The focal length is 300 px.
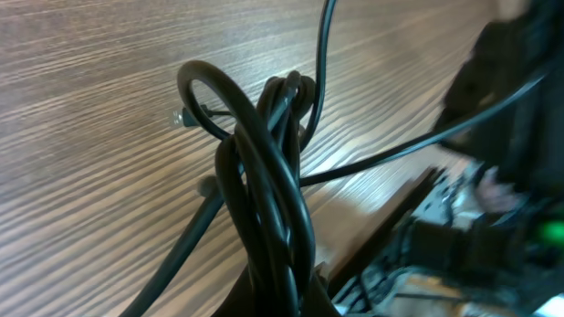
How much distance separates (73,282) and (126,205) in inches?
2.24

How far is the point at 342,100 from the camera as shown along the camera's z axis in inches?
13.32

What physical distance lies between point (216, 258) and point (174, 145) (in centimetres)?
10.1

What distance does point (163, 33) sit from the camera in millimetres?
218

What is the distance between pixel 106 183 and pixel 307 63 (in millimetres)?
213

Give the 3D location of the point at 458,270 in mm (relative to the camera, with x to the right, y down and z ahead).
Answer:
(183, 117, 305)

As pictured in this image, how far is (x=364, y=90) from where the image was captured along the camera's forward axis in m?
0.36

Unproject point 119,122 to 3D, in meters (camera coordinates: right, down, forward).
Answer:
(-0.112, -0.025, 0.203)

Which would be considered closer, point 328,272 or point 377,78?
point 328,272

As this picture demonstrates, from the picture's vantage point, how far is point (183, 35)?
22.7 centimetres

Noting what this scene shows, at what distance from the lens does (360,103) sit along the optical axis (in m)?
0.36

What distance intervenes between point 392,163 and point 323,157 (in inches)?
5.21

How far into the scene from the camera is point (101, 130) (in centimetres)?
19.7

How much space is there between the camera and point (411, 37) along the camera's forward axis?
422 mm

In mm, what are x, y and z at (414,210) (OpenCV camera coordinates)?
(176, 69, 391)

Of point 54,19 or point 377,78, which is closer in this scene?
point 54,19

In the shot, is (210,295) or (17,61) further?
(210,295)

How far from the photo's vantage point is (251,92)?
0.873 feet

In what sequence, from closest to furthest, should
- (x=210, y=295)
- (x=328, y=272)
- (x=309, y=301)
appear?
1. (x=309, y=301)
2. (x=210, y=295)
3. (x=328, y=272)

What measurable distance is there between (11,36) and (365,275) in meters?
0.36

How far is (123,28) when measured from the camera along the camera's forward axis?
0.20m

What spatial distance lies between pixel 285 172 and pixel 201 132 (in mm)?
183

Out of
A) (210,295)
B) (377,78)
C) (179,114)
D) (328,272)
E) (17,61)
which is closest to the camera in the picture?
(17,61)
